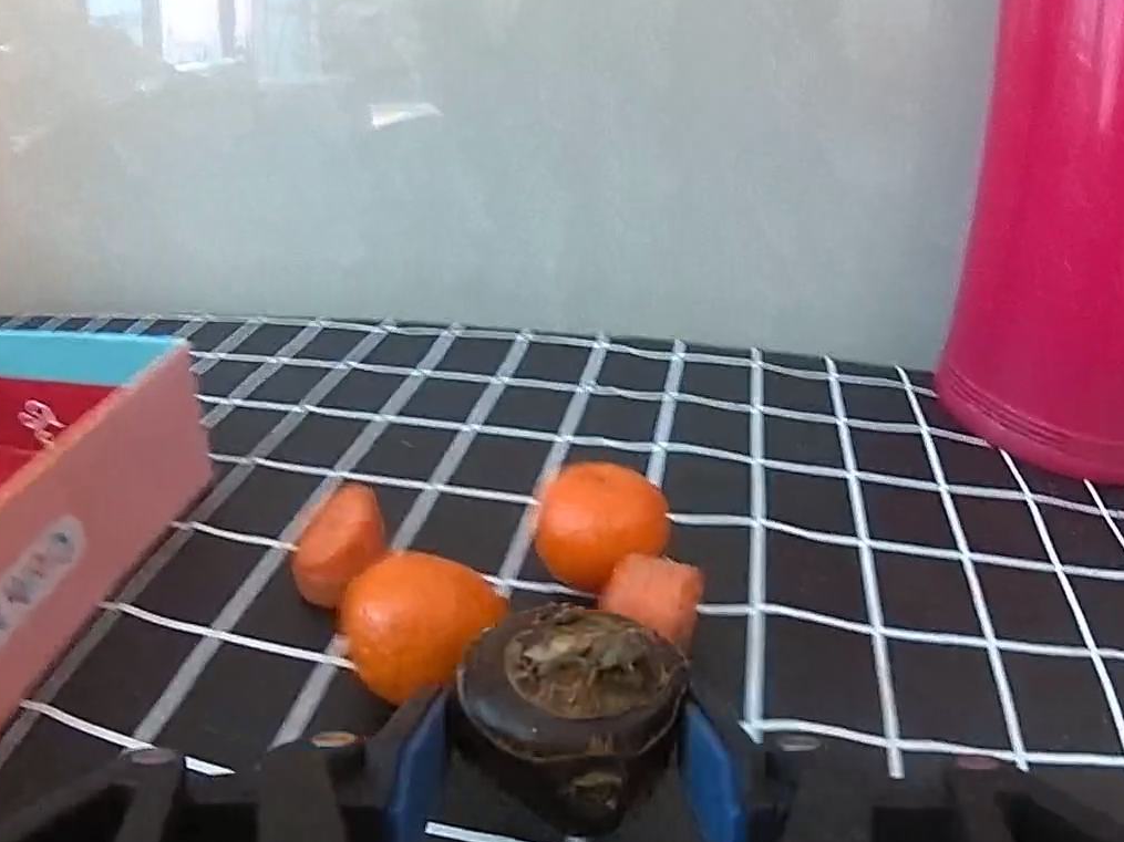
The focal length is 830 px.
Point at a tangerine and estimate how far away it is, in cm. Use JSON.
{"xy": [416, 611], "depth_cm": 19.1}
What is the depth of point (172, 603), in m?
0.240
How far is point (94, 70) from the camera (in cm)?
41.7
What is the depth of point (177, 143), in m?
0.439
